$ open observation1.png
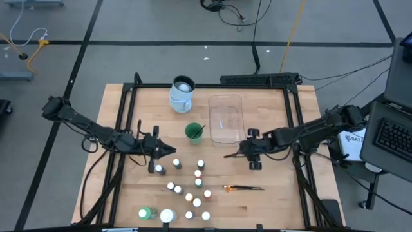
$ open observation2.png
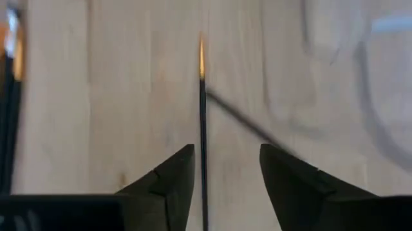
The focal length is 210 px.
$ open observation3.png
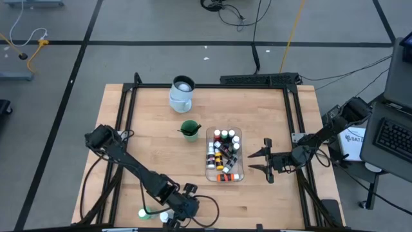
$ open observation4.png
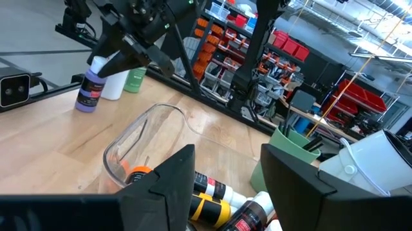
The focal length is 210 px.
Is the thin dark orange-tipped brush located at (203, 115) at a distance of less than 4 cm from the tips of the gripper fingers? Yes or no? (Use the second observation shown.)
no
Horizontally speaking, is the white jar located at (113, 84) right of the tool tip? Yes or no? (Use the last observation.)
no
